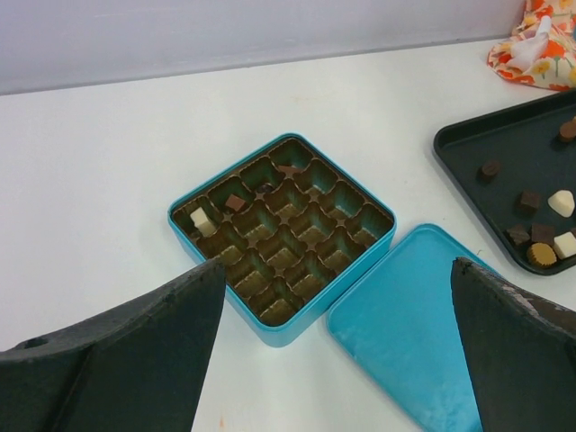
The off-center distance of the teal box at pixel x=294, y=227 from the gripper centerline is 2.0 inches left.
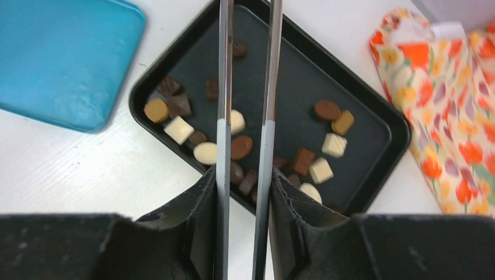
The off-center distance of the black tray at pixel x=315, y=78 from the gripper centerline is 4.1 inches right.
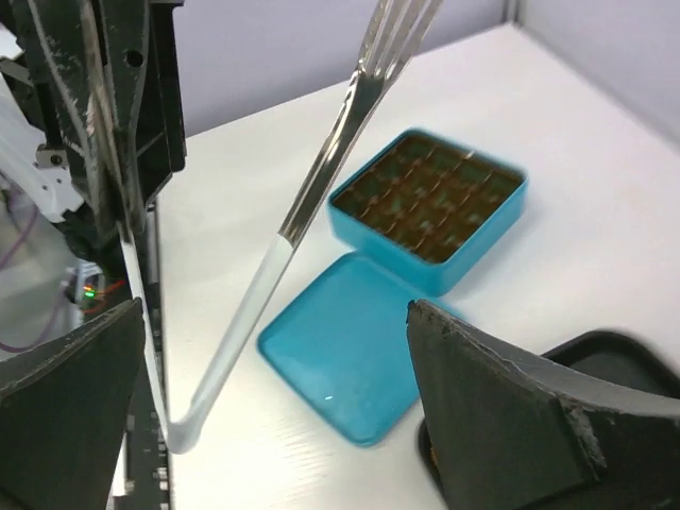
The off-center distance of the black tray at pixel x=605, y=355 from the gripper centerline is 12.6 inches right.
